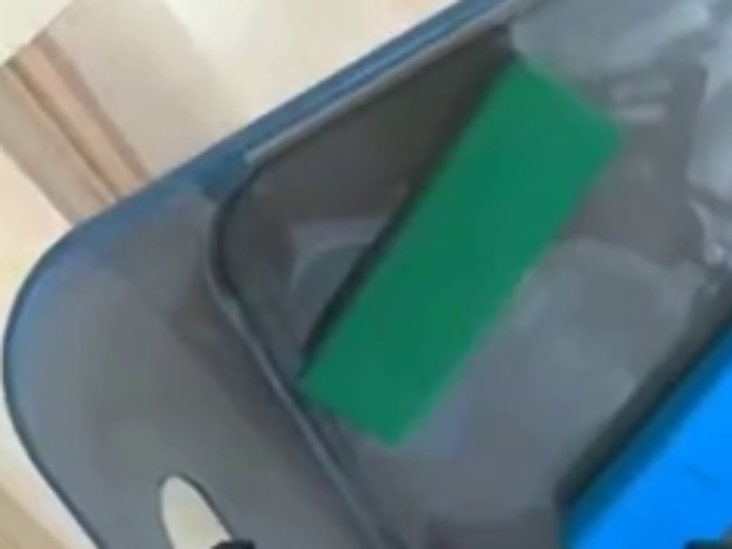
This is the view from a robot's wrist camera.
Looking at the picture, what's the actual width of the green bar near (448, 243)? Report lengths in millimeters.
The green bar near (448, 243): about 26 millimeters.
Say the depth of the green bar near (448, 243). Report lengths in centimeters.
The depth is 18.4 centimeters.
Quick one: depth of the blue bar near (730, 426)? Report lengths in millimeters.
Depth: 198 millimeters.
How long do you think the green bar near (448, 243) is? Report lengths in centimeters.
Maybe 7.7 centimeters.
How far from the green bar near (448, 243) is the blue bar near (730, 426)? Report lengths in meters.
0.067 meters or so.
